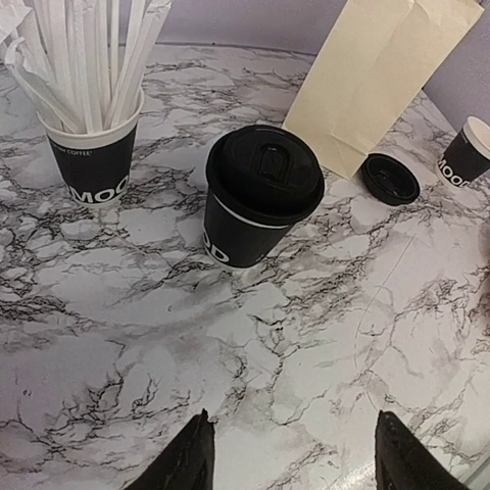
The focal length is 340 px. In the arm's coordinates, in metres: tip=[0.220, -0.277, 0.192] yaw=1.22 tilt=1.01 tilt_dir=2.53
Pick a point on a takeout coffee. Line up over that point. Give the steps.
Takeout coffee: pixel (262, 194)
Where the gripper would land: (206, 431)
Offset right in the picture ≈ 0.007 m
Offset up in the picture ≈ 0.143 m
Picture right, in the arm's axes = (cos(yaw), sin(yaw)) = (cos(1.22), sin(1.22)) = (0.344, 0.939)
Picture up, in the arm's axes = (-sin(yaw), cos(yaw)) = (-0.939, 0.344)
Move = offset right × picture right + offset up × picture up = 0.007 × (0.344, 0.939) + 0.143 × (-0.939, 0.344) = (-0.132, 0.056) m
Goal = tip + move = (0.220, -0.277) + (-0.132, 0.056) = (0.088, -0.221) m
Length of the move = √((-0.132)² + 0.056²) = 0.143 m
Lined up already (within 0.02 m)? 0.143 ≥ 0.02, so no
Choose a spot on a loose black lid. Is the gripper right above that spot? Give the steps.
Loose black lid: pixel (391, 179)
Where the gripper would land: (206, 431)
Offset right in the picture ≈ 0.221 m
Offset up in the picture ≈ 0.319 m
Picture right, in the arm's axes = (cos(yaw), sin(yaw)) = (cos(1.22), sin(1.22)) = (0.344, 0.939)
Picture up, in the arm's axes = (-sin(yaw), cos(yaw)) = (-0.939, 0.344)
Move = offset right × picture right + offset up × picture up = 0.221 × (0.344, 0.939) + 0.319 × (-0.939, 0.344) = (-0.224, 0.317) m
Goal = tip + move = (0.220, -0.277) + (-0.224, 0.317) = (-0.004, 0.040) m
Length of the move = √((-0.224)² + 0.317²) = 0.388 m
Lined up (within 0.02 m)? 0.388 ≥ 0.02, so no
